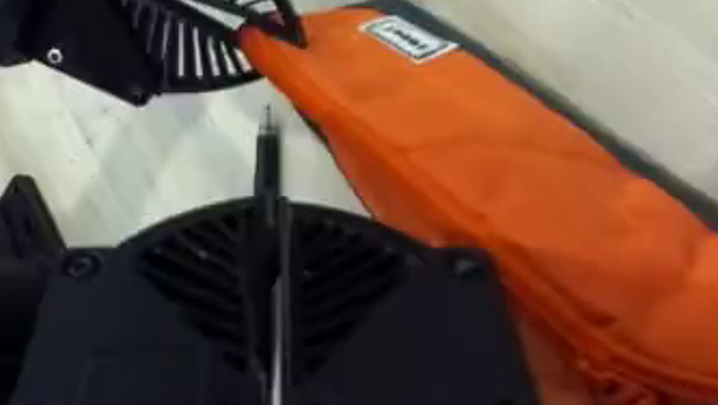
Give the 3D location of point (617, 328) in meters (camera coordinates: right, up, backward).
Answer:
(0.070, -0.034, -0.229)

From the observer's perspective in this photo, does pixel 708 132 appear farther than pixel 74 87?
No

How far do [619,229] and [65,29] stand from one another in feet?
0.689

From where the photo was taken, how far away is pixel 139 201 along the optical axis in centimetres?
48.3

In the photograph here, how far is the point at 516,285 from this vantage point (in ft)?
0.790

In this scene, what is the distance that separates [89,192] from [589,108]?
1.093 feet

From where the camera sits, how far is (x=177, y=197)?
0.463 m

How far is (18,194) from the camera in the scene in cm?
54.9

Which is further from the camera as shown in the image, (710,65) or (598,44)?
(598,44)

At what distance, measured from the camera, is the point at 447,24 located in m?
0.366

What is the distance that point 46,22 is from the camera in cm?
29.2

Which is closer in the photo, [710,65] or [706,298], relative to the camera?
[706,298]

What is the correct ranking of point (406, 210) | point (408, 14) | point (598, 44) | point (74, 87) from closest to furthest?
point (406, 210)
point (598, 44)
point (408, 14)
point (74, 87)

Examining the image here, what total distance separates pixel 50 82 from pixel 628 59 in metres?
0.411

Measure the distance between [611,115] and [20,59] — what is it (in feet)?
0.768

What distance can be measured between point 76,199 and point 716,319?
16.19 inches

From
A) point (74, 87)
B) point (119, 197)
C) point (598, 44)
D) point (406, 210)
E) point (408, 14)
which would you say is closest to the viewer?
point (406, 210)

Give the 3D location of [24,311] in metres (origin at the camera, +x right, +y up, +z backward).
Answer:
(-0.196, -0.064, -0.450)

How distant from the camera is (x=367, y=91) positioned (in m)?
0.284

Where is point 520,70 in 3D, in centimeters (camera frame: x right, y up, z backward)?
(6.8, 5.7, -34.4)

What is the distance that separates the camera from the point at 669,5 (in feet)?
1.020

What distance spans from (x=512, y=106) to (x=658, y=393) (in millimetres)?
107

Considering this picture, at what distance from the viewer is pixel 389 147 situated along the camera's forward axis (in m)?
0.263
